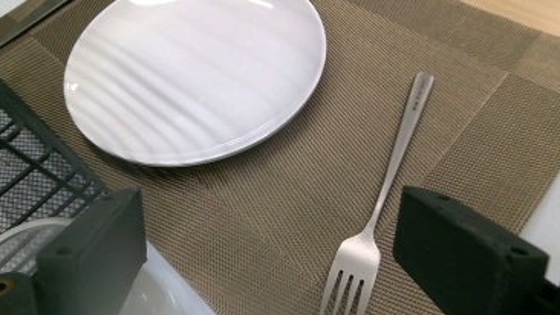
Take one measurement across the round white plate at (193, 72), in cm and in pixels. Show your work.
Real size ≈ 18.9 cm
Opposite edges: (65, 83), (315, 83)
Apparent size = 315 - 65 = 250 px
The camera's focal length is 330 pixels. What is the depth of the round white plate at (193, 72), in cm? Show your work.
Distance = focal length × real size / apparent size = 330 × 18.9 / 250 = 24.9 cm
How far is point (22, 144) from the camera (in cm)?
25.1
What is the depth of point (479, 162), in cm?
20.4
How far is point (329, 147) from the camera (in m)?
0.22
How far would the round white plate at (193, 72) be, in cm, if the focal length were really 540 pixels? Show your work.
Distance = focal length × real size / apparent size = 540 × 18.9 / 250 = 40.8 cm
